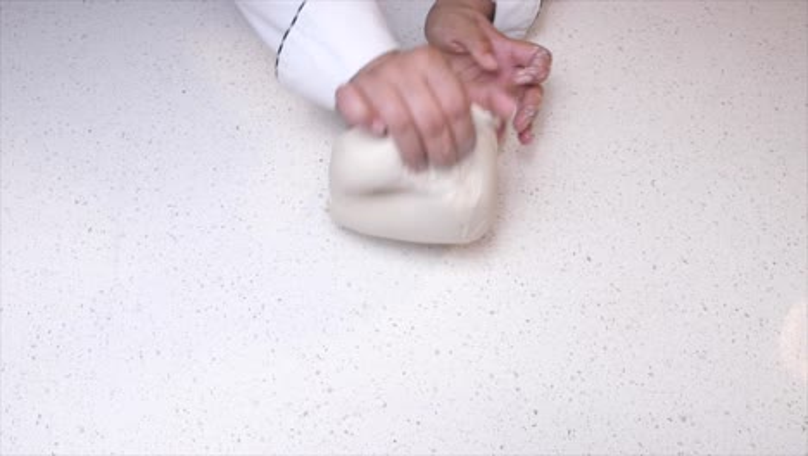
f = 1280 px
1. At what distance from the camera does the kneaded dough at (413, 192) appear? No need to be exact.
around 123cm
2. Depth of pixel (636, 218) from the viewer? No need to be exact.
around 137cm
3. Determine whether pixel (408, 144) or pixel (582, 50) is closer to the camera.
pixel (408, 144)
